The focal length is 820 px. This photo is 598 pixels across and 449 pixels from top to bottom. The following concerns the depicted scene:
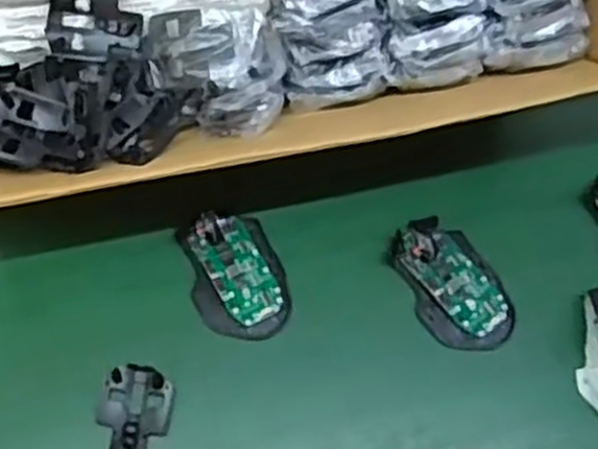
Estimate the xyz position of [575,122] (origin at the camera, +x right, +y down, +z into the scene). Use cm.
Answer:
(23.6, -8.7, 71.0)

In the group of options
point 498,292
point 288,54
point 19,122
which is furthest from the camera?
point 498,292

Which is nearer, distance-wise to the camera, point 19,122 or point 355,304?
point 19,122

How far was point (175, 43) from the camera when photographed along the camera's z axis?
56.5 cm

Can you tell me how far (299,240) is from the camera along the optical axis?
666 millimetres

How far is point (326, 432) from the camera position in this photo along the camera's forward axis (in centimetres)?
61.3

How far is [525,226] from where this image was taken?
0.689 metres

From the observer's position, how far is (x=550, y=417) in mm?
650

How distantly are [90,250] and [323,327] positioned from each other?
0.661 feet

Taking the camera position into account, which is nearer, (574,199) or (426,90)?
(426,90)

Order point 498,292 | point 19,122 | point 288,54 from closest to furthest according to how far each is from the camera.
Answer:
point 19,122
point 288,54
point 498,292

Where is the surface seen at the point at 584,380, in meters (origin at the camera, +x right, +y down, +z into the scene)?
(0.220, 0.120, 0.646)

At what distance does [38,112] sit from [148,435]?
0.805 ft

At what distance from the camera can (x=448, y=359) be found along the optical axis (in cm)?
64.4

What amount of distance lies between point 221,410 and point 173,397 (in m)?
0.037

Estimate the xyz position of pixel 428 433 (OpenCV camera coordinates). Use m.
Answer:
(0.096, 0.156, 0.619)

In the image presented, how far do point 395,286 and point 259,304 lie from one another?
0.365 feet

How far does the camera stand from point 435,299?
2.161ft

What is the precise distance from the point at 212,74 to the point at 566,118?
321 millimetres

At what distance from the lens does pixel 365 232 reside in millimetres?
673

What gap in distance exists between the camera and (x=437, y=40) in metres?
0.597

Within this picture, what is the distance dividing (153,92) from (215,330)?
188 mm

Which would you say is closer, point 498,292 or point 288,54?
point 288,54
